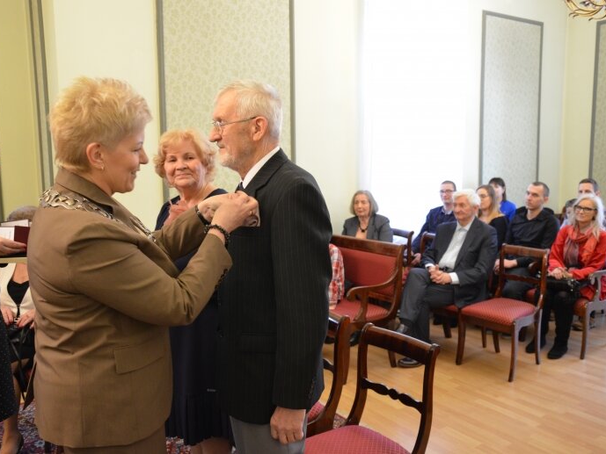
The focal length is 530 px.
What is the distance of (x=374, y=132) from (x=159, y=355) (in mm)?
4528

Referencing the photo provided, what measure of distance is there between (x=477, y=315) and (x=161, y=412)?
120 inches

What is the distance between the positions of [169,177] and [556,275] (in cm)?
322

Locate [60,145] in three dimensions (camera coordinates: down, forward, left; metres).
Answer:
(-0.17, 1.12, 0.51)

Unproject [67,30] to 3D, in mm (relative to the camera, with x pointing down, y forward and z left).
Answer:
(-1345, 3634, 1609)

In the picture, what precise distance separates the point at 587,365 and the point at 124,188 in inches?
146

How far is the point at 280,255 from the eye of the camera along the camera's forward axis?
126 cm

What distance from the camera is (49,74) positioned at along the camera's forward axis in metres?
3.78

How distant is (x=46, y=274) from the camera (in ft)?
3.52

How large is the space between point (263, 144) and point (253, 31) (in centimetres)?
345

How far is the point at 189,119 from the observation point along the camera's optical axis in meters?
4.24

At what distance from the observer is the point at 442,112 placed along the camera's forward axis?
19.4 feet

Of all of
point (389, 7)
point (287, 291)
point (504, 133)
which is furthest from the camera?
point (504, 133)

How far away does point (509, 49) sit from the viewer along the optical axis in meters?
6.51

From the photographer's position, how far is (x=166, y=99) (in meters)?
4.13

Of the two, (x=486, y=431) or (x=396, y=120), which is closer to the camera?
(x=486, y=431)

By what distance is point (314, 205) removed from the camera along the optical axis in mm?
1283

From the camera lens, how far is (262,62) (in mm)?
4579

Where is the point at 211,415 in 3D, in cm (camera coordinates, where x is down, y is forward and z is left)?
(62, 175, 30)

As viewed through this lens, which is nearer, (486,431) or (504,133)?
(486,431)

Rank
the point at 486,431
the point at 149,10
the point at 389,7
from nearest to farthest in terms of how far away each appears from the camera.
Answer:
the point at 486,431, the point at 149,10, the point at 389,7

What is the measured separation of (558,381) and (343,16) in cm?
365

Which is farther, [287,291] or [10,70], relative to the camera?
[10,70]
